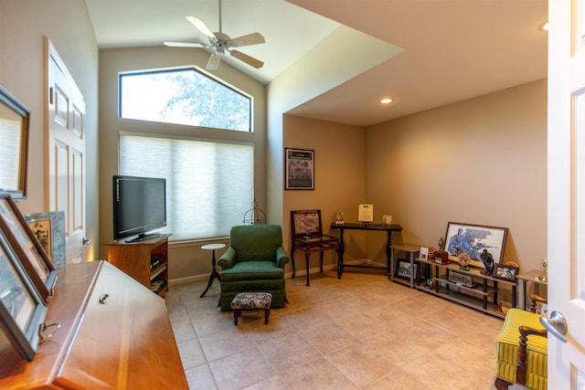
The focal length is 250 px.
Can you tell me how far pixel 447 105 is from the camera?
364cm

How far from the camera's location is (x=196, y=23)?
7.32ft

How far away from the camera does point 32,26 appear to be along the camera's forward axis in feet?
4.42

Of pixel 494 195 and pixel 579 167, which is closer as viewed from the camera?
pixel 579 167

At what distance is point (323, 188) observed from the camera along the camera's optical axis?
14.8 feet

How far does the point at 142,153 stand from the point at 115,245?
150 cm

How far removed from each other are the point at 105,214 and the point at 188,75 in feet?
7.96

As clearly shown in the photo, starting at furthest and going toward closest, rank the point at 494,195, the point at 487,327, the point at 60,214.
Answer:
the point at 494,195 → the point at 487,327 → the point at 60,214

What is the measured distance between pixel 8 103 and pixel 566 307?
86.7 inches

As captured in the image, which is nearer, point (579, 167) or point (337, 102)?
point (579, 167)

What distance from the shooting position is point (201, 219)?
13.4 feet

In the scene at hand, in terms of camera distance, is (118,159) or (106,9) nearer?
(106,9)

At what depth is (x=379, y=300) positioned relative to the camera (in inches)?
129

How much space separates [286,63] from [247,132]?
129cm

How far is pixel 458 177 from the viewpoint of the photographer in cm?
352

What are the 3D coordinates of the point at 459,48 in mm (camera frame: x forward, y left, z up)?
(2205, -1453, 1274)

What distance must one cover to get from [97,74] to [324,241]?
388 centimetres

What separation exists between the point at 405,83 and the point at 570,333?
2745 millimetres

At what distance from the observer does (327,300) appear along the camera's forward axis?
10.8ft

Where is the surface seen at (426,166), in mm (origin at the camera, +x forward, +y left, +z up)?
(3904, -2066, 437)

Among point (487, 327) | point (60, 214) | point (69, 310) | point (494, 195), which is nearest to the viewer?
point (69, 310)

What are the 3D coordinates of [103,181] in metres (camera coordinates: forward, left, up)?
(3.40, 2.54, 0.18)

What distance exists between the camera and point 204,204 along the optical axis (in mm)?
4090
